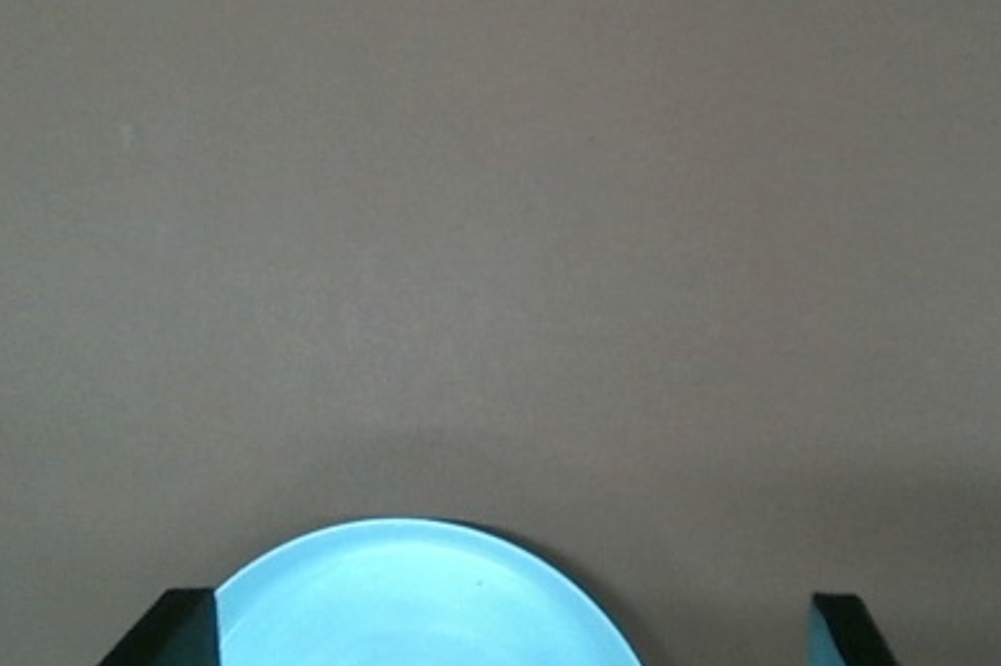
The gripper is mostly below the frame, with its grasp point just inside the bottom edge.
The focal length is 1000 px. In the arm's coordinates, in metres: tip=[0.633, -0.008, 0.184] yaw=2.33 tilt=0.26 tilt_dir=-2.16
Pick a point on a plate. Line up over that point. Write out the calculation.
Plate: pixel (421, 620)
Where the gripper would land: (582, 537)
Gap right in the picture ≈ -0.057 m
Gap up in the picture ≈ -0.028 m
Picture right, in the arm's axes = (cos(yaw), sin(yaw)) = (cos(2.33), sin(2.33)) = (-0.688, 0.725)
Picture up, in the arm's axes = (-sin(yaw), cos(yaw)) = (-0.725, -0.688)
Move = gap right · picture right + gap up · picture up = -0.057 · (-0.688, 0.725) + (-0.028) · (-0.725, -0.688) = (0.060, -0.022) m
Target = tip + move = (0.633, -0.008) + (0.060, -0.022) = (0.693, -0.030) m
Length of the move = √(0.060² + (-0.022)²) = 0.064 m
Lined up before moving (within 0.02 m)? 0.064 ≥ 0.02, so no
